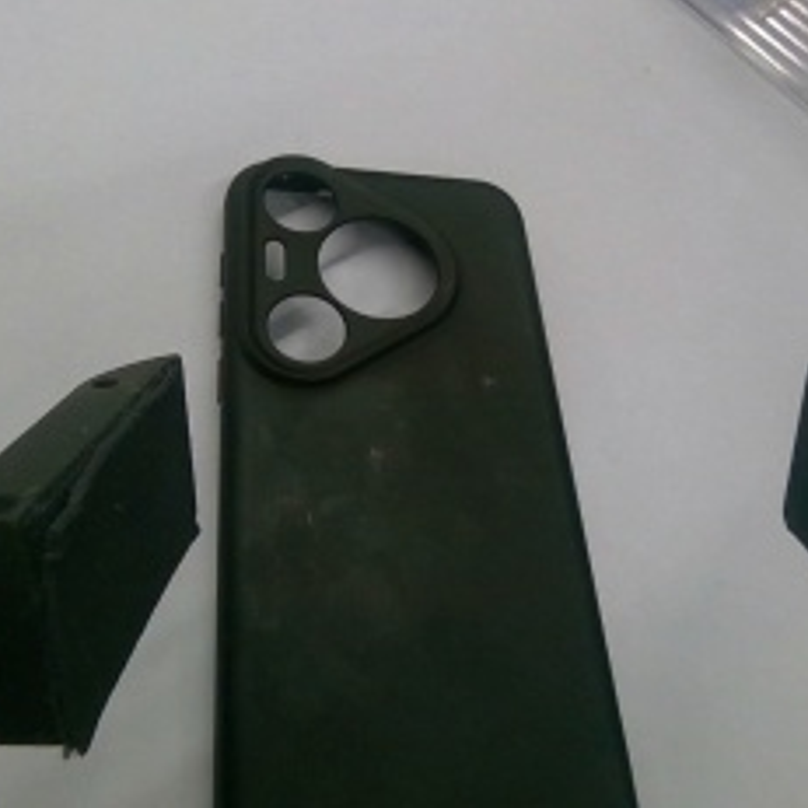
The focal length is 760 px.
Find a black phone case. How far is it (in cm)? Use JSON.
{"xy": [414, 683], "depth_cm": 14.4}
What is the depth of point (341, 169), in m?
0.195
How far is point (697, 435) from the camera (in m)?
0.196
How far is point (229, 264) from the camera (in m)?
0.177
